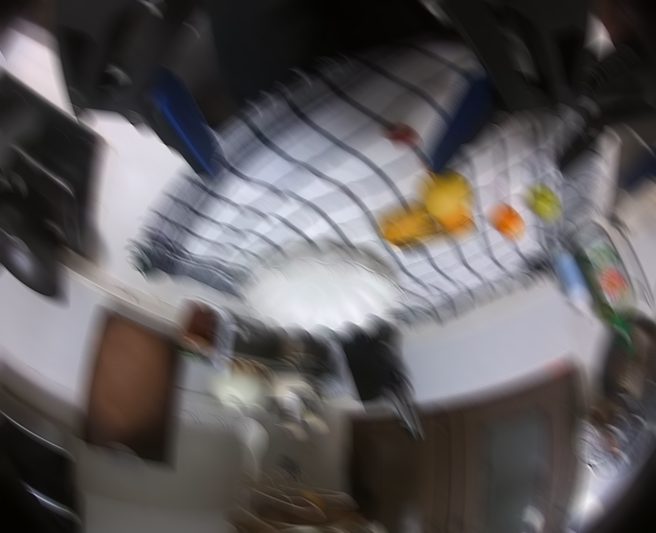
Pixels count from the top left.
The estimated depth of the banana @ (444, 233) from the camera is 13 in.
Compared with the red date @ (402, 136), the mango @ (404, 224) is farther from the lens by 3 in.
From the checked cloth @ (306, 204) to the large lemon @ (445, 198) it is 7 in.
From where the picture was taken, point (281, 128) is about 11 in away.
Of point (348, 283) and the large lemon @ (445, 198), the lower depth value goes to the large lemon @ (445, 198).
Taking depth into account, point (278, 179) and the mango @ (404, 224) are 7 in apart.
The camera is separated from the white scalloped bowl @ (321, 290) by 21 in.
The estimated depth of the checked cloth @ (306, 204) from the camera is 13 in.
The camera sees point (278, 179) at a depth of 12 in.
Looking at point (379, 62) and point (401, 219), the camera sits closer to point (379, 62).
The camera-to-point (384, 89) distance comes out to 9 in.
